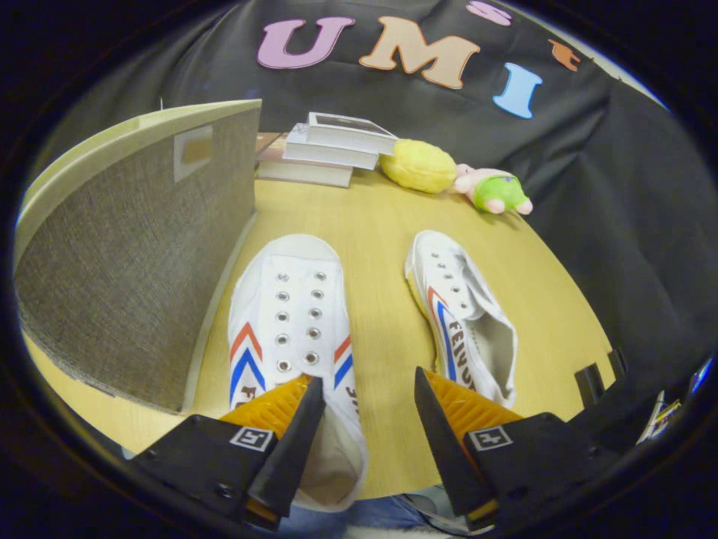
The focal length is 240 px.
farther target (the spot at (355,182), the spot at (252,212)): The spot at (355,182).
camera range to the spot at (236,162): 17.5cm.
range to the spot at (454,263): 24.0cm.
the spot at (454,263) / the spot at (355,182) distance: 26.2cm.
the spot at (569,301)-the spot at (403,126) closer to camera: The spot at (569,301).
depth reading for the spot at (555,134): 57.4cm.
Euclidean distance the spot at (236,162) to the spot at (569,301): 60.5cm.
